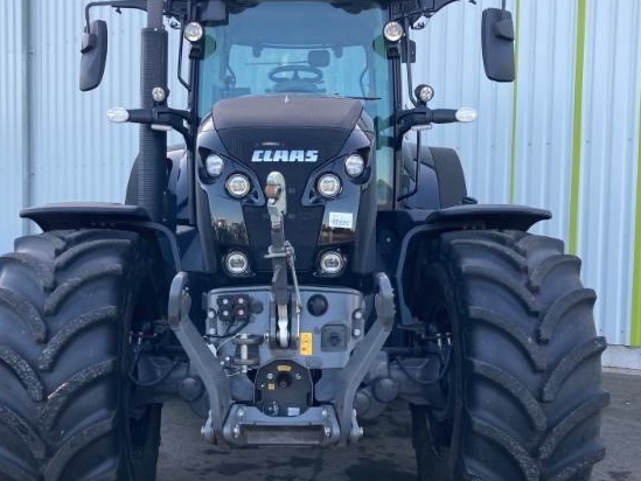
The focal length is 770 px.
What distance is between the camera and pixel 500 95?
318 inches

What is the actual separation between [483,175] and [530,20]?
160cm

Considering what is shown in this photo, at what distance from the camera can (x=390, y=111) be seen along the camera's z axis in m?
4.15

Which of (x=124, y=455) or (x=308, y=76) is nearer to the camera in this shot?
(x=124, y=455)

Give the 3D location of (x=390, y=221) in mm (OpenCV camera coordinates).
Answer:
(373, -102, 4130)

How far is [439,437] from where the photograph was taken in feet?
12.0

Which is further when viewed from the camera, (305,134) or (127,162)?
(127,162)

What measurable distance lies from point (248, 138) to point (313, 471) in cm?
209

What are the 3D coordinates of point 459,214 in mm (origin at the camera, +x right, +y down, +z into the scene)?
(616, -115, 3446)

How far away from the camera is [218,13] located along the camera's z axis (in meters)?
4.05

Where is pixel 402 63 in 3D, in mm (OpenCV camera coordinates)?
(448, -969, 4305)

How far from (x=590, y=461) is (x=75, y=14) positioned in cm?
1004

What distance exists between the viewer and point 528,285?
3.14 m

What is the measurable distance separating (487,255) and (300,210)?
817mm

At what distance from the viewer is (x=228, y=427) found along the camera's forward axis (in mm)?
2917

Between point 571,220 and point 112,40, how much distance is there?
654 cm

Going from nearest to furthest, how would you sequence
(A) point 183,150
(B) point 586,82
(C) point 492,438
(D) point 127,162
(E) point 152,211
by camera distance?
(C) point 492,438
(E) point 152,211
(A) point 183,150
(B) point 586,82
(D) point 127,162

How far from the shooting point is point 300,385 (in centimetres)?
301

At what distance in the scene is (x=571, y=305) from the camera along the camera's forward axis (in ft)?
10.2

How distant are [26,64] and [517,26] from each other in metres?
7.24

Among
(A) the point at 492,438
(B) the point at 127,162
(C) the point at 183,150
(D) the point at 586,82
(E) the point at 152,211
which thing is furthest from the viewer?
(B) the point at 127,162

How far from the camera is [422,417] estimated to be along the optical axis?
3.78m

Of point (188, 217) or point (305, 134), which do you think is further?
point (188, 217)
